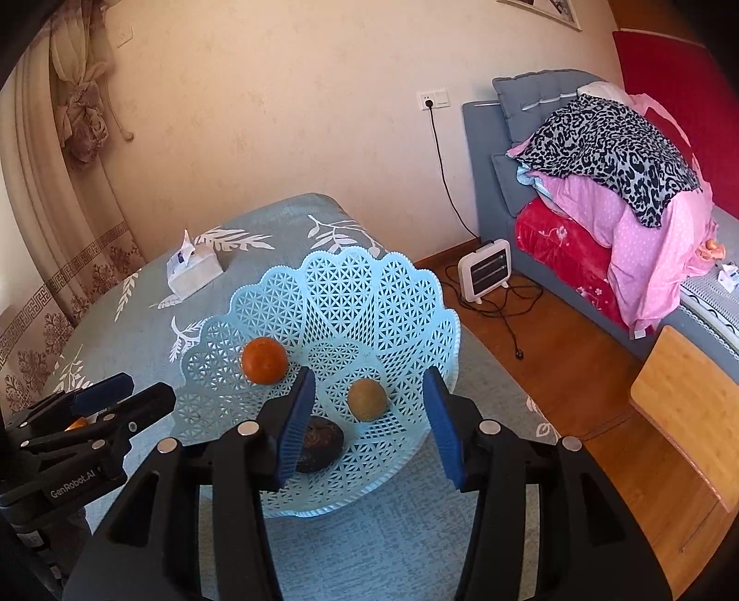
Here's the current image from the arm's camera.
Q: Tell me the depth offset from point (174, 508) to point (248, 198).
A: 104.2 cm
Q: Let me know the depth of point (442, 325).
A: 16.7 cm
Q: How far back from point (326, 310) is point (139, 165) along the optical axis?
A: 56.0 cm
